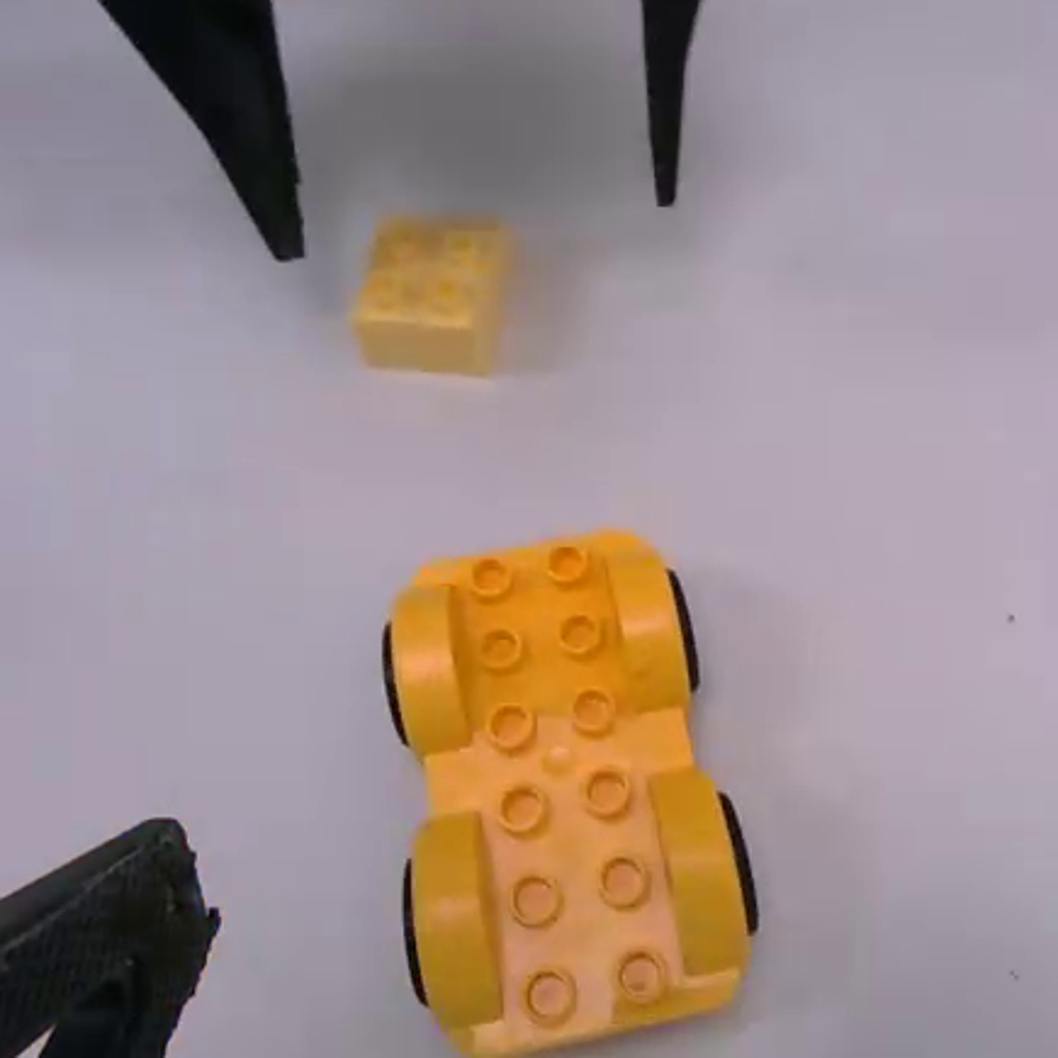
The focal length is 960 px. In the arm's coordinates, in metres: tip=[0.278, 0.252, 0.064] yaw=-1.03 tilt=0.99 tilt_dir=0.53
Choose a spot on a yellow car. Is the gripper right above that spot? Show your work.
Yellow car: at (582, 896)
Going straight down, the gripper lands at: (655, 957)
Error right in the picture ≈ -0.013 m
Error up in the picture ≈ 0.010 m
Picture right, in the arm's axes = (cos(yaw), sin(yaw)) = (cos(-1.03), sin(-1.03)) = (0.515, -0.857)
Picture up, in the arm's axes = (-sin(yaw), cos(yaw)) = (0.857, 0.515)
Move = error right × picture right + error up × picture up = -0.013 × (0.515, -0.857) + 0.010 × (0.857, 0.515) = (0.002, 0.016) m
Target = tip + move = (0.278, 0.252) + (0.002, 0.016) = (0.280, 0.268) m
Length of the move = √(0.002² + 0.016²) = 0.016 m
Lined up (within 0.02 m)? 0.016 < 0.02, so yes
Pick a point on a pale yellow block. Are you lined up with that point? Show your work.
Pale yellow block: at (424, 314)
Going straight down, the gripper lands at: (655, 957)
Error right in the picture ≈ -0.057 m
Error up in the picture ≈ 0.144 m
Picture right, in the arm's axes = (cos(yaw), sin(yaw)) = (cos(-1.03), sin(-1.03)) = (0.515, -0.857)
Picture up, in the arm's axes = (-sin(yaw), cos(yaw)) = (0.857, 0.515)
Move = error right × picture right + error up × picture up = -0.057 × (0.515, -0.857) + 0.144 × (0.857, 0.515) = (0.094, 0.123) m
Target = tip + move = (0.278, 0.252) + (0.094, 0.123) = (0.372, 0.375) m
Length of the move = √(0.094² + 0.123²) = 0.155 m
Lined up (within 0.02 m)? 0.155 ≥ 0.02, so no
